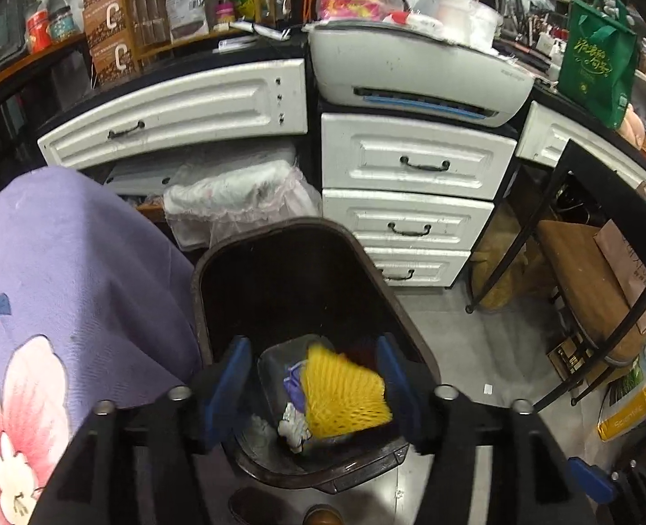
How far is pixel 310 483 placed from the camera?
16.9cm

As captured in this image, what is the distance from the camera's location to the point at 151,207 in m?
0.626

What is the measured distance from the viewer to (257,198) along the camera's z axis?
559mm

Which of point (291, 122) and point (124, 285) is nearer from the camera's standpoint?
point (124, 285)

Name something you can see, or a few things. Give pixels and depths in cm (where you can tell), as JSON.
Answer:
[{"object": "yellow net", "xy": [344, 393]}, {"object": "bin", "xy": [205, 283], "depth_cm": 31.4}]

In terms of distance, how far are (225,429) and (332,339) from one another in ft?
1.550

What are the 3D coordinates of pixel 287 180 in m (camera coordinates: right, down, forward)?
(-0.073, -0.170, 0.548)

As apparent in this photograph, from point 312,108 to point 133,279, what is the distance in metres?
0.441

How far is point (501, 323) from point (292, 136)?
0.910 metres

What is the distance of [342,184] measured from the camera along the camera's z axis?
58.1 cm

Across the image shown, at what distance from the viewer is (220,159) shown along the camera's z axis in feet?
2.041

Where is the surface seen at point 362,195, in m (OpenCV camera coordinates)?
(0.086, -0.148, 0.592)

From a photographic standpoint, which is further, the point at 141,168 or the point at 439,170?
the point at 141,168

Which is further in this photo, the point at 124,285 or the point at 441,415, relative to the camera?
the point at 124,285

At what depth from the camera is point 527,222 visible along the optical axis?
1.779 ft

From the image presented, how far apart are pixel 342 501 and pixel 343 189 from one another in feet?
2.573

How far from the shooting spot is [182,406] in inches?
2.61

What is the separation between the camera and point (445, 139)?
473 mm
